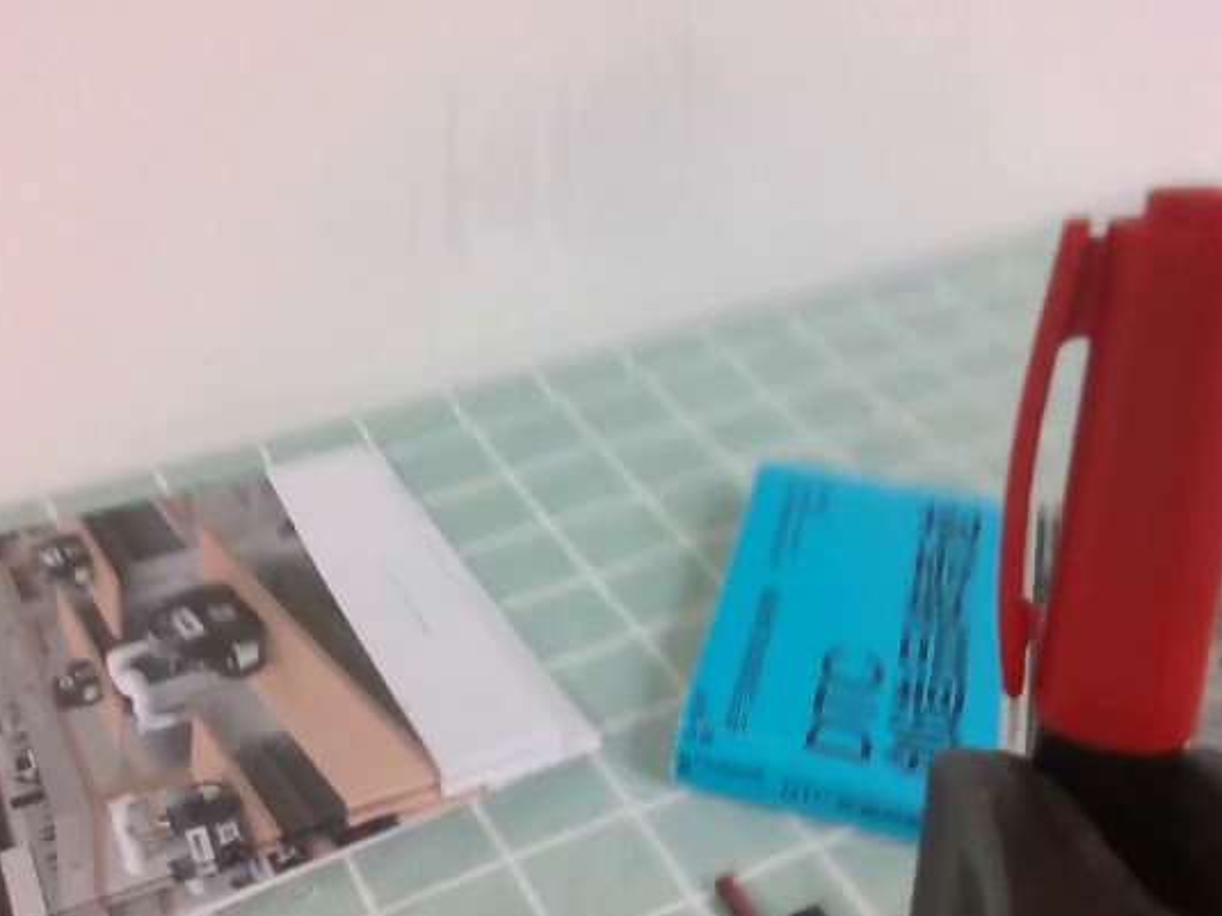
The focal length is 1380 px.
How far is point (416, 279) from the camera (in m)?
0.650
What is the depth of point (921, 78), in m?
0.711
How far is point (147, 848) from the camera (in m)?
0.447
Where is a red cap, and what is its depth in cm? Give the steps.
Location: (1147, 469)
Edge pixels: (1073, 741), (1183, 187)
Size in pixels = sqrt((1183 - 1073)**2 + (741 - 187)**2) = 565 px
Physical size ~ 4.2 cm
Distance = focal length * physical size / size in pixels = 1380 * 4.2 / 565 = 10.3 cm
